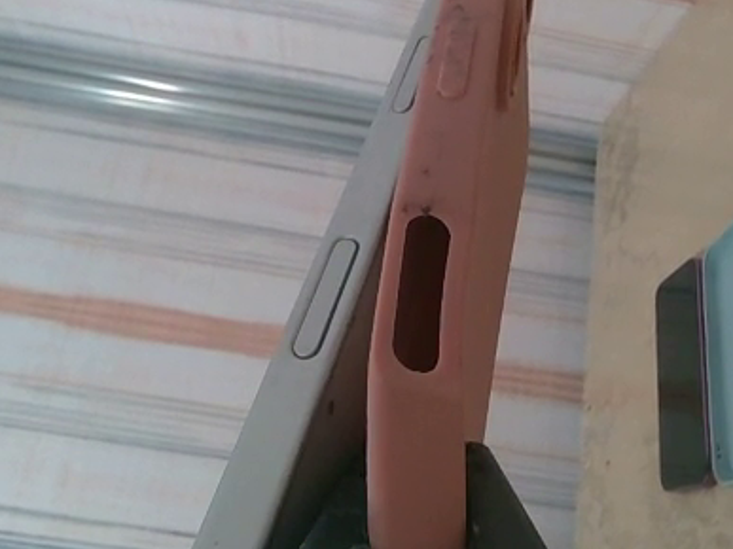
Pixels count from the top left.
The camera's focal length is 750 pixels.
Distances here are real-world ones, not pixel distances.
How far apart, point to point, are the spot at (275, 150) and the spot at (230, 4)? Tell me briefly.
Close to 0.183 metres.
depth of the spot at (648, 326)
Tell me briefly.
It's about 0.571 metres away.
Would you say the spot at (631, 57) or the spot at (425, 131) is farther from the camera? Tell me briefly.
The spot at (631, 57).
